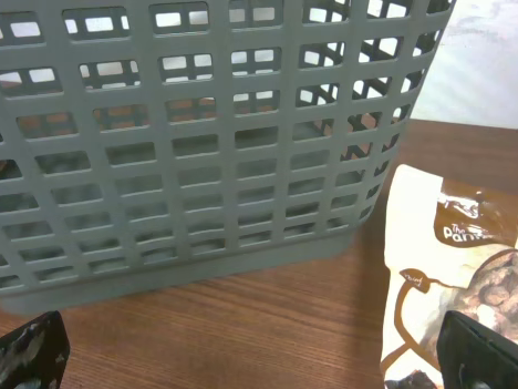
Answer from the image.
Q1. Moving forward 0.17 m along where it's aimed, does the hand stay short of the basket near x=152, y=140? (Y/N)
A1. N

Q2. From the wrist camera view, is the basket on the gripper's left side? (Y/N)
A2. Y

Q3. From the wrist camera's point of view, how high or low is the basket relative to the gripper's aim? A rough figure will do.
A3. Up: 0.02 m

